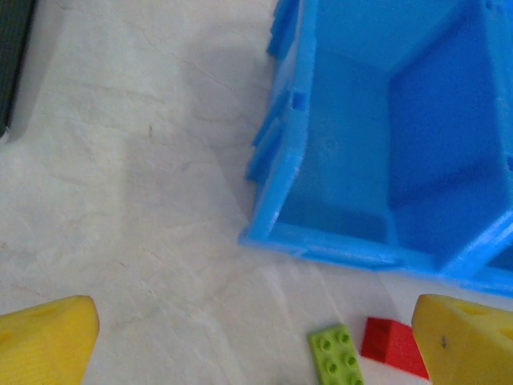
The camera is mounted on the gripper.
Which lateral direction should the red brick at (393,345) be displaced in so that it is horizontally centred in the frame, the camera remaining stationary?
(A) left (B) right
(A)

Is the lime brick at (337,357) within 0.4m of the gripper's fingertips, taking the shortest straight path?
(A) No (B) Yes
(B)

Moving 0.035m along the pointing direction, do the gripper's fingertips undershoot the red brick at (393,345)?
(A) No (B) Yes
(B)

